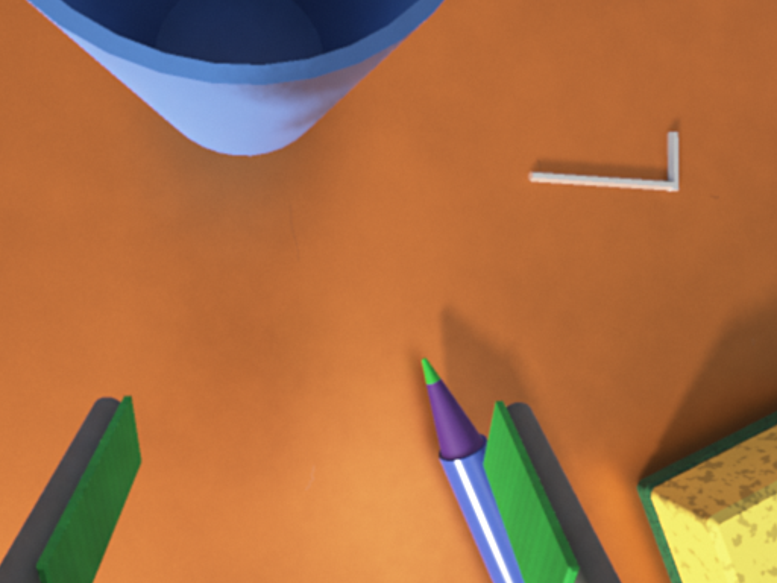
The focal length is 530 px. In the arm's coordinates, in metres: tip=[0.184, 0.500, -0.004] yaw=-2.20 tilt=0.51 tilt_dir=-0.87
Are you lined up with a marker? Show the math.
Marker: at (475, 491)
Spot straight below the gripper: (285, 365)
Offset right in the picture ≈ 0.059 m
Offset up in the picture ≈ -0.036 m
Picture right, in the arm's axes = (cos(yaw), sin(yaw)) = (cos(-2.20), sin(-2.20)) = (-0.589, -0.808)
Picture up, in the arm's axes = (-sin(yaw), cos(yaw)) = (0.808, -0.589)
Move = offset right × picture right + offset up × picture up = 0.059 × (-0.589, -0.808) + (-0.036) × (0.808, -0.589) = (-0.064, -0.026) m
Target = tip + move = (0.184, 0.500) + (-0.064, -0.026) = (0.120, 0.474) m
Length of the move = √((-0.064)² + (-0.026)²) = 0.069 m
Lined up (within 0.02 m)? 0.069 ≥ 0.02, so no
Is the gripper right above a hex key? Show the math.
Hex key: at (621, 181)
Spot straight below the gripper: (285, 365)
Offset right in the picture ≈ 0.121 m
Offset up in the picture ≈ 0.066 m
Picture right, in the arm's axes = (cos(yaw), sin(yaw)) = (cos(-2.20), sin(-2.20)) = (-0.589, -0.808)
Picture up, in the arm's axes = (-sin(yaw), cos(yaw)) = (0.808, -0.589)
Move = offset right × picture right + offset up × picture up = 0.121 × (-0.589, -0.808) + 0.066 × (0.808, -0.589) = (-0.018, -0.137) m
Target = tip + move = (0.184, 0.500) + (-0.018, -0.137) = (0.166, 0.363) m
Length of the move = √((-0.018)² + (-0.137)²) = 0.138 m
Lined up (within 0.02 m)? 0.138 ≥ 0.02, so no
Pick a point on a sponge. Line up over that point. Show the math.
Sponge: at (744, 516)
Spot straight below the gripper: (285, 365)
Offset right in the picture ≈ 0.137 m
Offset up in the picture ≈ -0.041 m
Picture right, in the arm's axes = (cos(yaw), sin(yaw)) = (cos(-2.20), sin(-2.20)) = (-0.589, -0.808)
Picture up, in the arm's axes = (-sin(yaw), cos(yaw)) = (0.808, -0.589)
Move = offset right × picture right + offset up × picture up = 0.137 × (-0.589, -0.808) + (-0.041) × (0.808, -0.589) = (-0.114, -0.087) m
Target = tip + move = (0.184, 0.500) + (-0.114, -0.087) = (0.070, 0.413) m
Length of the move = √((-0.114)² + (-0.087)²) = 0.143 m
Lined up before the move (within 0.02 m)? 0.143 ≥ 0.02, so no
